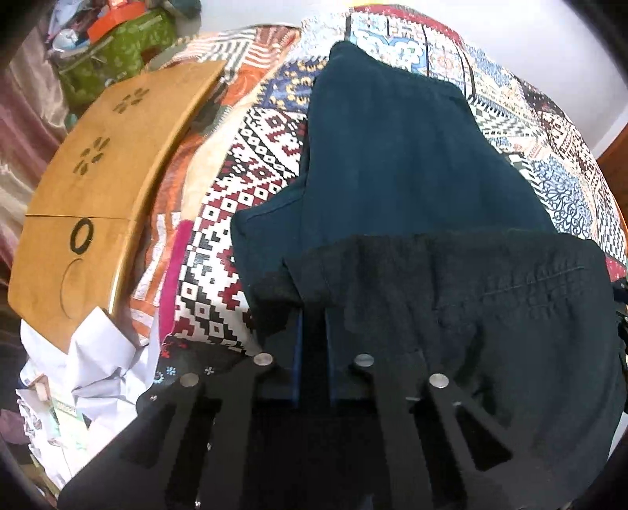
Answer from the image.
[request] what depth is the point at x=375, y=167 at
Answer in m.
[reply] approx. 0.168 m
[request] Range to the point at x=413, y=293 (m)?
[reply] approx. 0.131 m
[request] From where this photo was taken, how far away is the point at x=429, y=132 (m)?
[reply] approx. 0.192 m
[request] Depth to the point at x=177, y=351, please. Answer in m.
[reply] approx. 0.120 m
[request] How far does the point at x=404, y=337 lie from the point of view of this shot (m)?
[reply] approx. 0.126 m
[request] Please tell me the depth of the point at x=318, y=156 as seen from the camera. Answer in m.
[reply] approx. 0.171 m
